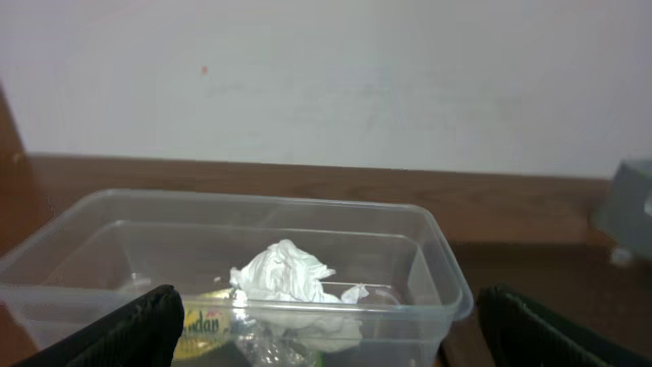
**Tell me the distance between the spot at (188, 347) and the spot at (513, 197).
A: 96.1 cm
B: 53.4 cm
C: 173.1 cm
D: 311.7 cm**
B: 53.4 cm

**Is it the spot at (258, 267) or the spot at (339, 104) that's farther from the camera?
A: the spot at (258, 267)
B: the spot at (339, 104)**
B: the spot at (339, 104)

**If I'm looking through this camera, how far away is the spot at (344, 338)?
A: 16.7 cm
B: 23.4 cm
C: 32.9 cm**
B: 23.4 cm

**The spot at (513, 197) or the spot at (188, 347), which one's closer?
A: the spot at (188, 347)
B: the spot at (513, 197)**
A: the spot at (188, 347)

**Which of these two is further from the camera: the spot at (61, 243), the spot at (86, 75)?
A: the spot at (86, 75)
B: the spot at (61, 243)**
A: the spot at (86, 75)

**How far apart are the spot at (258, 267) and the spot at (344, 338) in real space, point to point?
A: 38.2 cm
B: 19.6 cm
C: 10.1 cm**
C: 10.1 cm

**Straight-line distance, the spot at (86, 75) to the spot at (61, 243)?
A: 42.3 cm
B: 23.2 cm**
A: 42.3 cm

